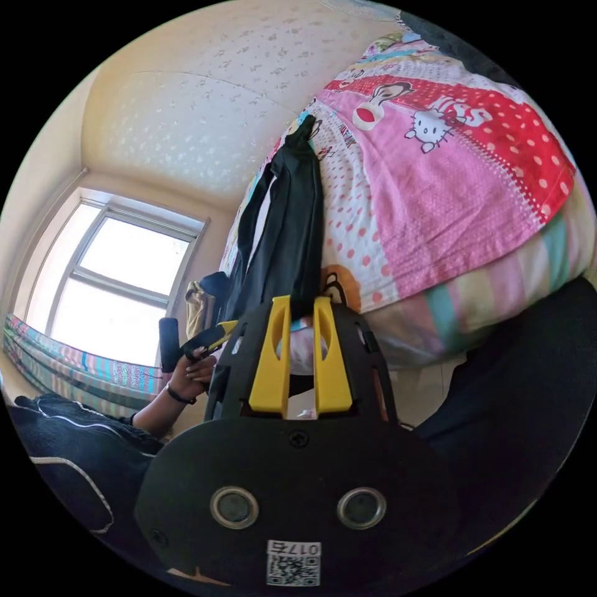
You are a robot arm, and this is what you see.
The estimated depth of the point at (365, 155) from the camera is 20.1cm.
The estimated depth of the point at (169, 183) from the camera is 137.3cm.
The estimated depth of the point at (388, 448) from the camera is 3.9cm.
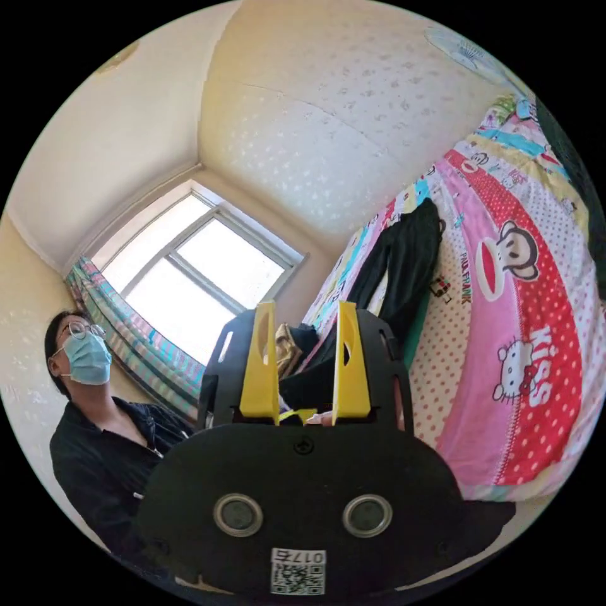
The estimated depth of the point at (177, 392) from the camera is 114.6cm.
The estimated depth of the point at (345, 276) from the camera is 120.7cm.
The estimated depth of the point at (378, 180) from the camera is 123.0cm.
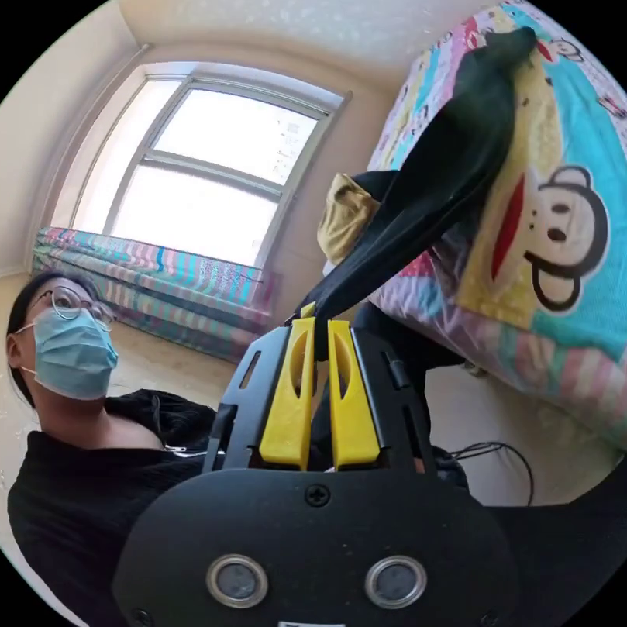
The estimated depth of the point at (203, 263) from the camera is 136.4cm.
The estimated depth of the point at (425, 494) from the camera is 3.9cm.
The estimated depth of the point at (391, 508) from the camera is 3.7cm.
